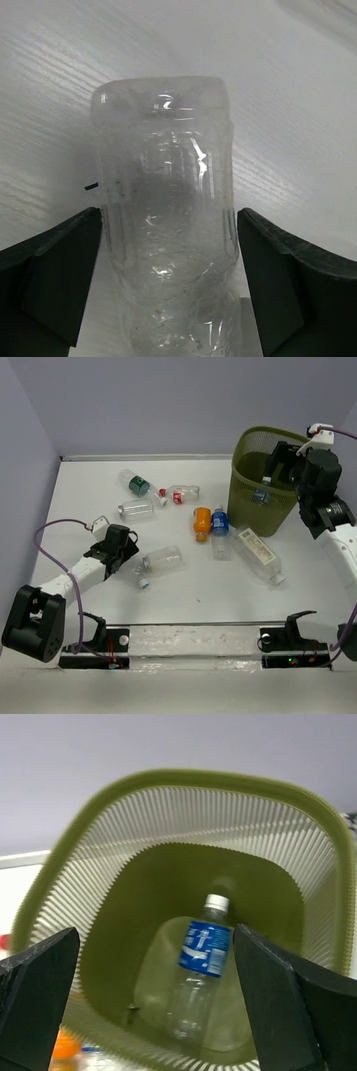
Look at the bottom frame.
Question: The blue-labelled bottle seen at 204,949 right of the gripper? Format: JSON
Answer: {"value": true}

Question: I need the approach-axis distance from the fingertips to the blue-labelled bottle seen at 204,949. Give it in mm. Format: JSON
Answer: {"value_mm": 121}

